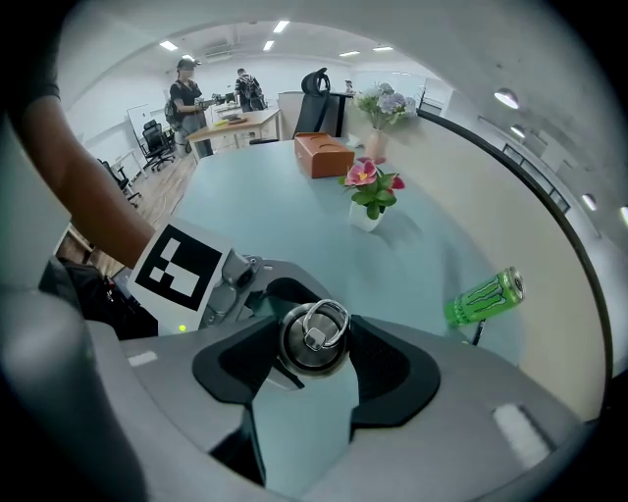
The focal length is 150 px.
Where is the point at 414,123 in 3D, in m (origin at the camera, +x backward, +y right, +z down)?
(-0.391, 0.370, -0.455)

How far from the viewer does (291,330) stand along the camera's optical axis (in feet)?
0.30

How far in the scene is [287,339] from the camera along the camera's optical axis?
3.46 inches

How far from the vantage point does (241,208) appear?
0.34m

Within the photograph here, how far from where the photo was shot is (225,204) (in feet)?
1.16

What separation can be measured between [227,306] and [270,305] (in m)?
0.11

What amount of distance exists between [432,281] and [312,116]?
102.8 cm

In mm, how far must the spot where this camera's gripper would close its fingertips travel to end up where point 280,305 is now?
124

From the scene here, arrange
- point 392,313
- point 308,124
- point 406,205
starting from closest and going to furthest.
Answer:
point 392,313 < point 406,205 < point 308,124

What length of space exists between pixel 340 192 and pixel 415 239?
0.24 m

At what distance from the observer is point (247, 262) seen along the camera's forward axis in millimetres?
118

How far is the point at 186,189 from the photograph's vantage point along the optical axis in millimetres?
391

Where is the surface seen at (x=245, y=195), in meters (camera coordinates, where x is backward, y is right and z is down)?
(-0.378, -0.194, -0.137)

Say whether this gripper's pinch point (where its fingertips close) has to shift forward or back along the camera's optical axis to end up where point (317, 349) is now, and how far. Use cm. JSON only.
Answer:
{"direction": "back", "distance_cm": 2.6}

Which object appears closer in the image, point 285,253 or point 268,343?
point 268,343

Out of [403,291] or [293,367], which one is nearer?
[293,367]

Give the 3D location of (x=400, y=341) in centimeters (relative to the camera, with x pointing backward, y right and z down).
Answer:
(-5.2, 3.7, 4.3)

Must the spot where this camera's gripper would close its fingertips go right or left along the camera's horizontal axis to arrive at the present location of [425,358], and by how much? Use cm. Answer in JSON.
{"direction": "right", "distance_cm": 4.8}

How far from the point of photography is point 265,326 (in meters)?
0.08

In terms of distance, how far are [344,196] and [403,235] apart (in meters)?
0.19

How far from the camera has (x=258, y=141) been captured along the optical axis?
1040mm

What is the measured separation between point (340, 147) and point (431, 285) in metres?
0.48

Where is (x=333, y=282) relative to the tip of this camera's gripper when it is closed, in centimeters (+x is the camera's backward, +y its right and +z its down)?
(-14.2, 3.8, 1.4)

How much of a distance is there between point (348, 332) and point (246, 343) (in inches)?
3.03

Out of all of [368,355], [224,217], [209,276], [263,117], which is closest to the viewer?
[368,355]

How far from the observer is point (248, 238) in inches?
11.44
